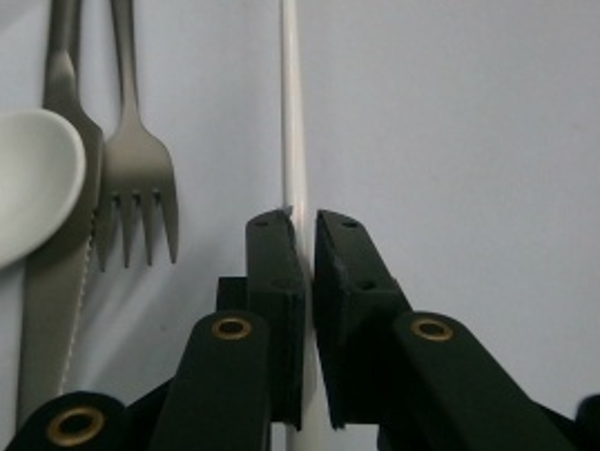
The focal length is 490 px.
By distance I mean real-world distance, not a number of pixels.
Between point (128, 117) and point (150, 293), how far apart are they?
0.062m

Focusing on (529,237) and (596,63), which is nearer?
(529,237)

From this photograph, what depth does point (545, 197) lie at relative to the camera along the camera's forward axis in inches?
7.13

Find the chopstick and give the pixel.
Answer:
(295, 130)

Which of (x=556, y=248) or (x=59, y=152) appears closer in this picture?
(x=59, y=152)

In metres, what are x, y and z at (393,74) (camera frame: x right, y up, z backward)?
(0.037, 0.059, -0.194)

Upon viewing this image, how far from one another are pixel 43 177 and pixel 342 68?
11.8 cm

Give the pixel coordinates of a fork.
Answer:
[132, 177]

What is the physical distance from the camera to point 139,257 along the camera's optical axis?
135 millimetres

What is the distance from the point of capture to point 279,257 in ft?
0.284

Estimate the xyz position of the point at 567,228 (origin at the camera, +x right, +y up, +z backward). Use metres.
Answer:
(0.093, -0.001, -0.176)

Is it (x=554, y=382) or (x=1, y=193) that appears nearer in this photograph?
(x=1, y=193)

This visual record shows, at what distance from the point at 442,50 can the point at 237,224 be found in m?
0.123

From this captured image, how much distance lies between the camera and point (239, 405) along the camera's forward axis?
0.181 ft

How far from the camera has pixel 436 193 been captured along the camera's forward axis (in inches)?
6.72

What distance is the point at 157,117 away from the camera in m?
0.160

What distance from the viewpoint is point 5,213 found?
0.386 feet

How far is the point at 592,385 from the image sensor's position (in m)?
0.150

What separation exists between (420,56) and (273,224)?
5.37 inches
